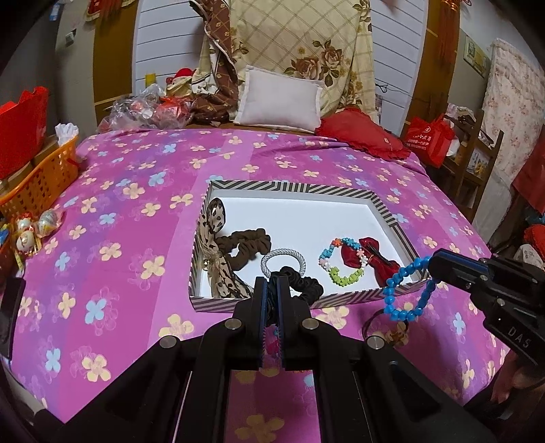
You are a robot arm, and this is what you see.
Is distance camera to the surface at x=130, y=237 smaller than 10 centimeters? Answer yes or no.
no
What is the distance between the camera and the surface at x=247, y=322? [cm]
approx. 8.1 centimeters
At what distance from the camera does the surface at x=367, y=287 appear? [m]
approx. 0.265 meters
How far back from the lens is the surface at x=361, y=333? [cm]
approx. 21.5 centimeters
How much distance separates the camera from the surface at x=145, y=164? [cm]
approx. 44.9 centimeters
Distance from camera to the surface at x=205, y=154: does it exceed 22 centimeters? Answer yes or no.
yes
